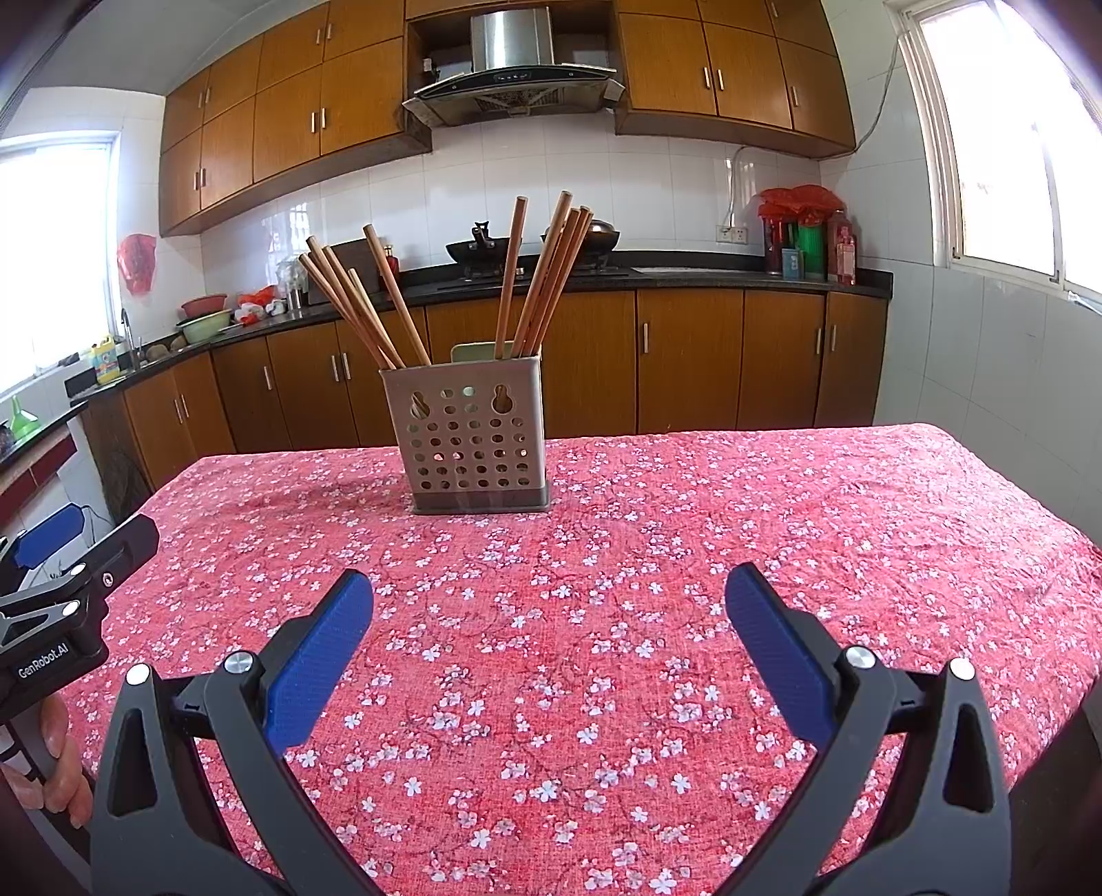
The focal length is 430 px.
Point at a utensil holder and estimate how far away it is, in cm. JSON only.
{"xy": [468, 418], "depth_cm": 34.1}
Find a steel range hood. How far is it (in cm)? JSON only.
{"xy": [541, 85], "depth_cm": 120.3}
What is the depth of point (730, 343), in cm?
144.6
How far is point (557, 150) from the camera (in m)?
1.629
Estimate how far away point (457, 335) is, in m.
1.460
